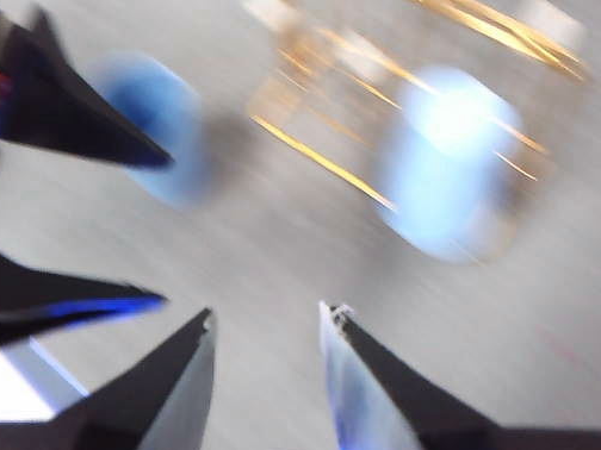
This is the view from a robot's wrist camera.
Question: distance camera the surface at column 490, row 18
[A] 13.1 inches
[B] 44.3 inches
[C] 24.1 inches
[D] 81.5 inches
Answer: [A] 13.1 inches

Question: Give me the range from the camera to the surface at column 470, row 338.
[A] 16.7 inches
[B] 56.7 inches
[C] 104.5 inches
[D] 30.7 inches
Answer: [A] 16.7 inches

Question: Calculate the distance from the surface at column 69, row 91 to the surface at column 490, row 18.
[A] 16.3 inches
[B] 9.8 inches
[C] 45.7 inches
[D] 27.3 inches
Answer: [B] 9.8 inches

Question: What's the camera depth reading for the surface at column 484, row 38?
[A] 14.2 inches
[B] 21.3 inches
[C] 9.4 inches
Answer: [B] 21.3 inches

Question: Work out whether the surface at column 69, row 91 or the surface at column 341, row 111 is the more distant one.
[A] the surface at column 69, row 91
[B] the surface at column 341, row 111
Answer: [B] the surface at column 341, row 111

